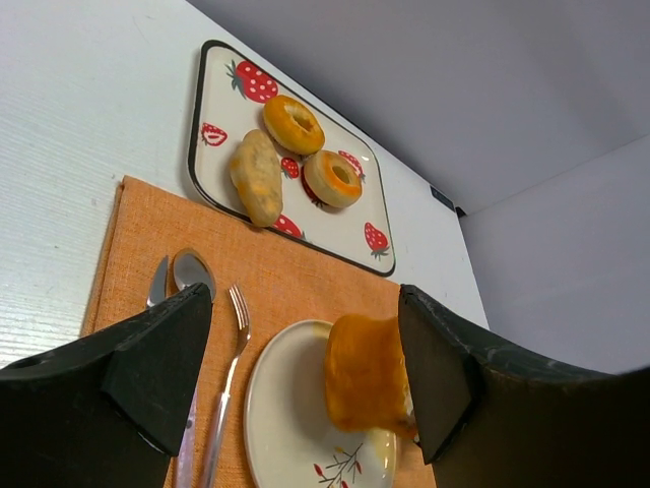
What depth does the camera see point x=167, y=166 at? It's roughly 15.8 in from the lens.
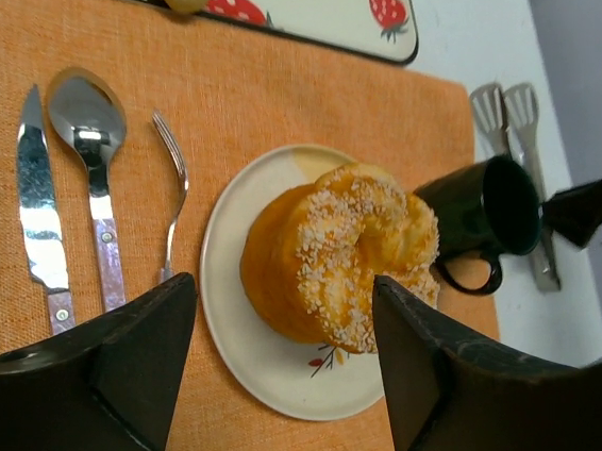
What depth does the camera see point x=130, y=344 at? It's roughly 3.6 in from the lens.
